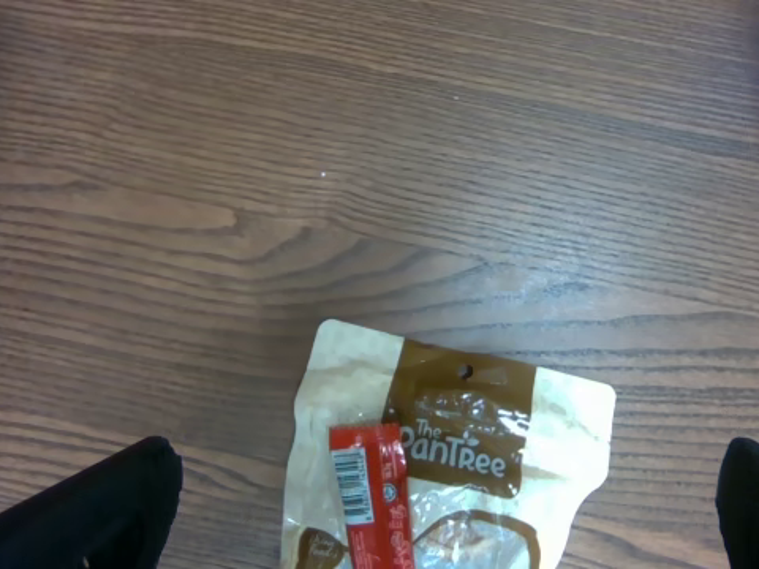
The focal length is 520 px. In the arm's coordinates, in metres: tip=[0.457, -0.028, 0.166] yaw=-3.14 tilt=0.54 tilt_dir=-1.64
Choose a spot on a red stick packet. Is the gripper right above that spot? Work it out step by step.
Red stick packet: pixel (367, 452)
Spot straight below the gripper: (424, 380)
Gap right in the image: about -0.025 m
Gap up in the image: about -0.031 m
Image right, in the arm's axes = (cos(yaw), sin(yaw)) = (cos(-3.14), sin(-3.14)) = (-1.000, -0.002)
Image up, in the arm's axes = (-sin(yaw), cos(yaw)) = (0.002, -1.000)
Move = gap right * image right + gap up * image up = -0.025 * (-1.000, -0.002) + (-0.031) * (0.002, -1.000) = (0.025, 0.031) m
Goal = tip + move = (0.457, -0.028) + (0.025, 0.031) = (0.482, 0.003) m
Length of the move = sqrt(0.025^2 + 0.031^2) = 0.040 m
Lined up (within 0.02 m)? 0.040 >= 0.02, so no
